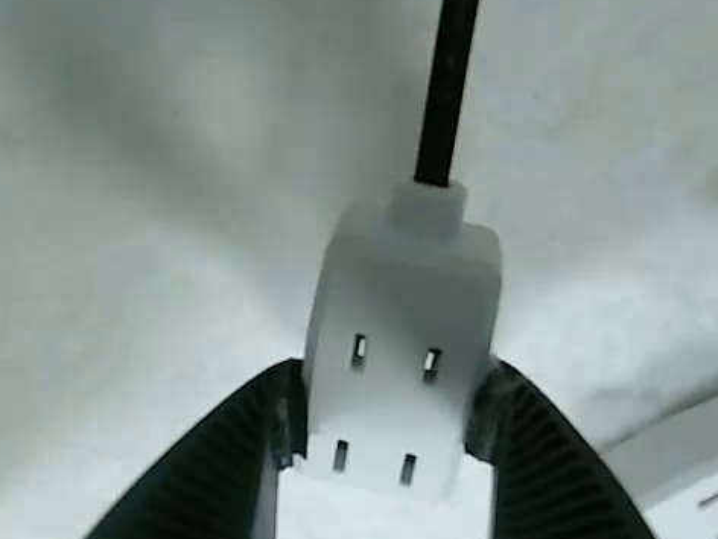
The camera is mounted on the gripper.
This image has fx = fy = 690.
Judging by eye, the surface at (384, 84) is 0.143 m from the camera.
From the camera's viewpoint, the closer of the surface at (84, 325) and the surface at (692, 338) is the surface at (84, 325).
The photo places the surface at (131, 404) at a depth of 0.163 m.
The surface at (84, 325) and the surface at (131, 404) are 0.023 m apart.
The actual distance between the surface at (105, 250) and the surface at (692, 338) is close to 0.146 m.
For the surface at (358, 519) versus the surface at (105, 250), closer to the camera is the surface at (105, 250).
